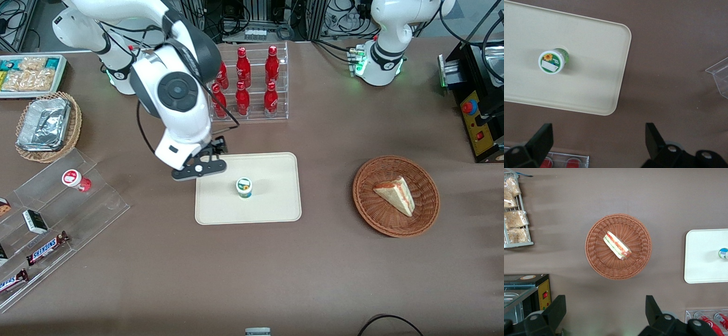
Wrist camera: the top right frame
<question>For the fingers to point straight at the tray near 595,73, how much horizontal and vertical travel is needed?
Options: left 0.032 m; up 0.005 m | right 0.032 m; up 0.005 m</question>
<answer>left 0.032 m; up 0.005 m</answer>
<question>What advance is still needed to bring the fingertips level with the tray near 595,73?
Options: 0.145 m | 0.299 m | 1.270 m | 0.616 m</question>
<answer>0.299 m</answer>
